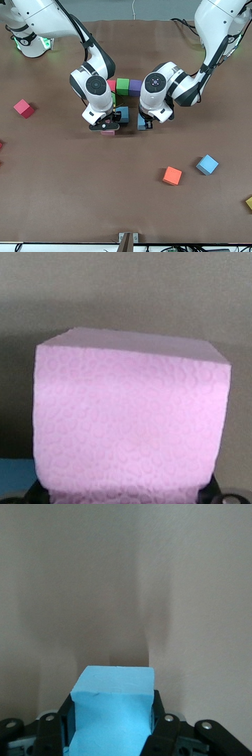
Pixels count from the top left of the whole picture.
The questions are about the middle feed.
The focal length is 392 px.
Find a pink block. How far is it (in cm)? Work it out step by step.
Position in the image: (130, 430)
Edges: (34, 426), (219, 445)
Size in the image = √((219 − 34)² + (445 − 426)²) = 186 px
Real size ≈ 5.6 cm
Distance = focal length × real size / size in the image = 392 × 5.6 / 186 = 11.8 cm
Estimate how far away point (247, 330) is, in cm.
18.1
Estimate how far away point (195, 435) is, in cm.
11.6
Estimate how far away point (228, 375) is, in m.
0.12
